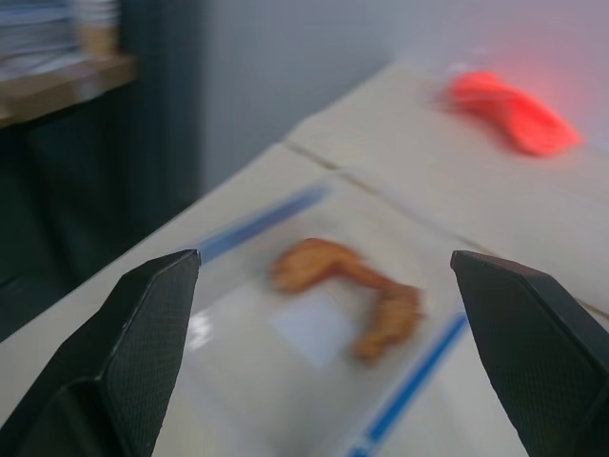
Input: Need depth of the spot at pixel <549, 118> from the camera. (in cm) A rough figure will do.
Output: ~54 centimeters
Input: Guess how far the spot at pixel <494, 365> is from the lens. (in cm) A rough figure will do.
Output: ~8 centimeters
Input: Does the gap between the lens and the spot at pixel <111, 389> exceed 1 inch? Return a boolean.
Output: true
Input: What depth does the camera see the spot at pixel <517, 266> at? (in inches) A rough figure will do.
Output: ~3 inches
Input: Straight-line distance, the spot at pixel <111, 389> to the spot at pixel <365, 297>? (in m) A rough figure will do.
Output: ~0.23 meters
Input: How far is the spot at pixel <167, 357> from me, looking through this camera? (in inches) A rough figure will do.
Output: ~3 inches
